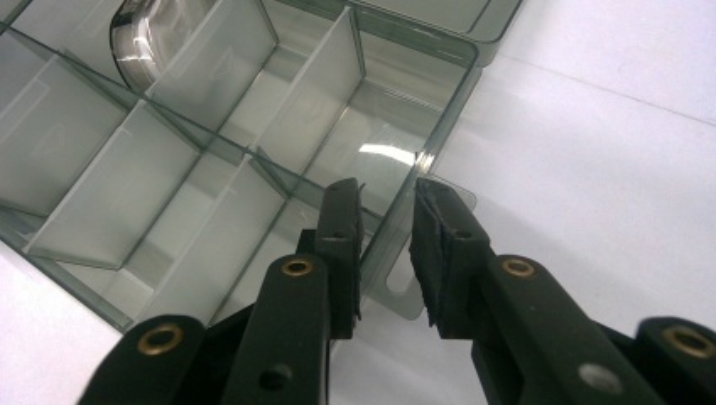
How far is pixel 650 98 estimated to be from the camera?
14.5 centimetres

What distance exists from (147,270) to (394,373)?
0.354 feet

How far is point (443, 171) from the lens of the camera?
0.148m

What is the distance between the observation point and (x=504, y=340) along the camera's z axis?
61 millimetres

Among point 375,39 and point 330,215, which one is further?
point 375,39

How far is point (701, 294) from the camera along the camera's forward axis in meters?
0.123

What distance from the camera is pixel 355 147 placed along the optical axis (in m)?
0.156

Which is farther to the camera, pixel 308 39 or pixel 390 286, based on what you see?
pixel 308 39

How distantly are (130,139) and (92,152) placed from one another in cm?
6.0

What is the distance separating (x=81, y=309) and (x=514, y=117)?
0.197 m

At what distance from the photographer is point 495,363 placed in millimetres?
64

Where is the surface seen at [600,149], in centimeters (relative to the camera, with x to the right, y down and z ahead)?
(9.5, -2.1, 14.2)

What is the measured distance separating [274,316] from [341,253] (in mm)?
21

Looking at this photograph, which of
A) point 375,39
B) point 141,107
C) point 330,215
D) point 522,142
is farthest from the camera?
point 375,39

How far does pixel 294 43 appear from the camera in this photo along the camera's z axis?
6.91 inches

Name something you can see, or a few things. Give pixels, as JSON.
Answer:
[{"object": "side wall", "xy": [423, 139]}]

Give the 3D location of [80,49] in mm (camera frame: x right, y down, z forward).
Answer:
(-111, -61, 145)

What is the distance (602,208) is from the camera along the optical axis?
0.445 ft
